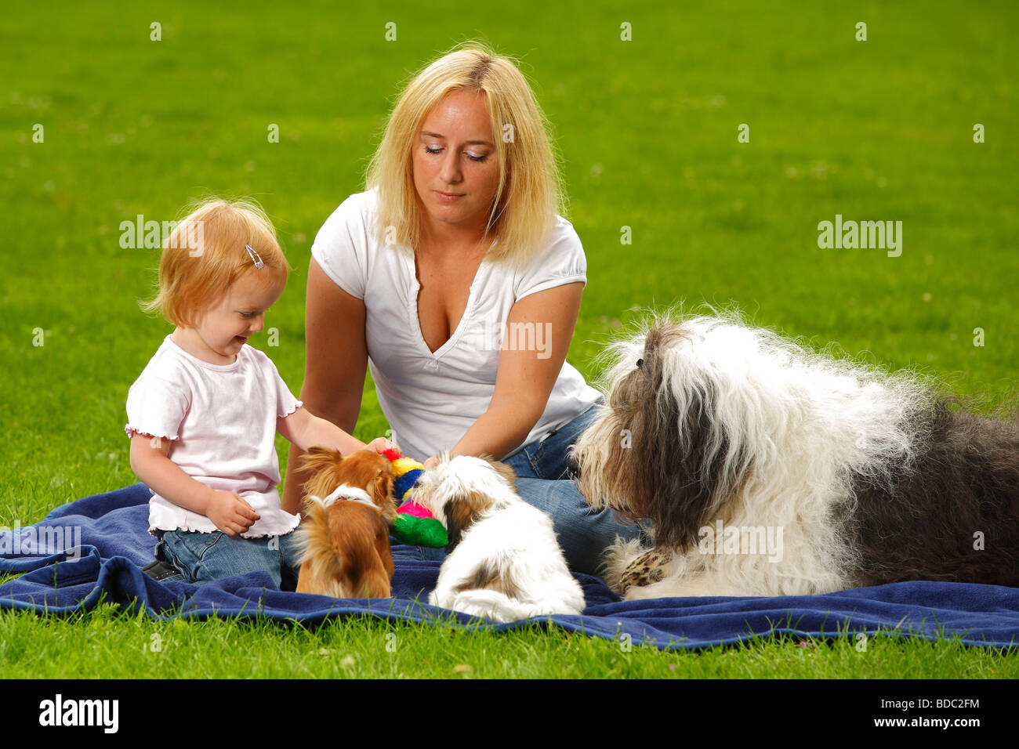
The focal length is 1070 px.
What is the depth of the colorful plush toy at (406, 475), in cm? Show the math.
Endpoints: (410, 458), (418, 546)
True span: about 29.2 cm
Apparent span = sqrt((418 - 410)^2 + (546 - 458)^2) = 88 px
Distance from the camera = focal length * true span / apparent span = 1070 * 29.2 / 88 = 355.0 cm
